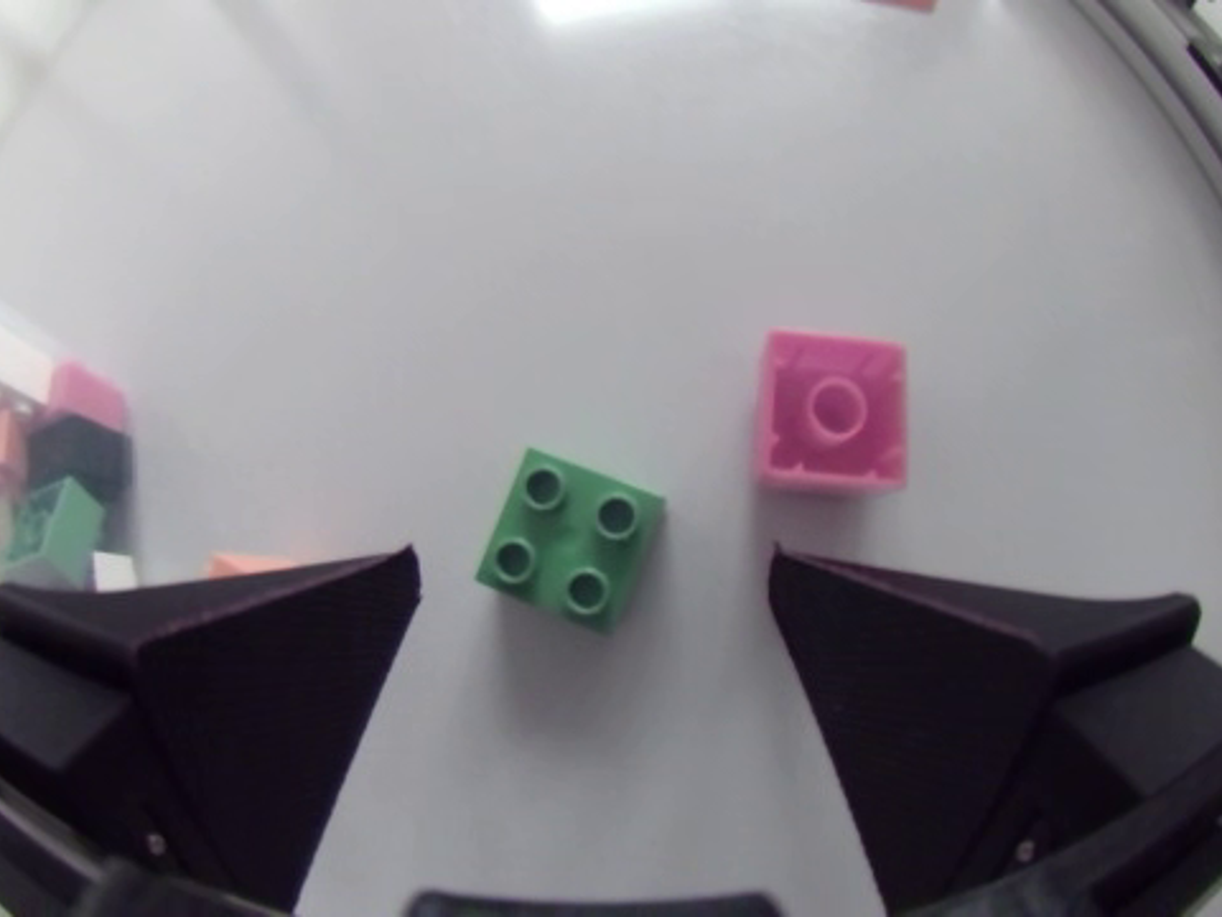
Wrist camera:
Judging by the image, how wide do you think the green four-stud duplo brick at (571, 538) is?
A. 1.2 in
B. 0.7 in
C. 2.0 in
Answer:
A.
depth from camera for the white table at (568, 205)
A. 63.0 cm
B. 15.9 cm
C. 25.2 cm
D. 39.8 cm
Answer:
B.
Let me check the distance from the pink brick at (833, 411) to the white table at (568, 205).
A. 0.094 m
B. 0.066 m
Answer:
A.
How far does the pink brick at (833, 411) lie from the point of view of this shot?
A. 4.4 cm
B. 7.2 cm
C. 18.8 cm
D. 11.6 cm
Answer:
D.
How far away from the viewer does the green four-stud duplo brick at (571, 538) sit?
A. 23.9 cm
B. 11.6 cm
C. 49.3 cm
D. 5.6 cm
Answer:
B.
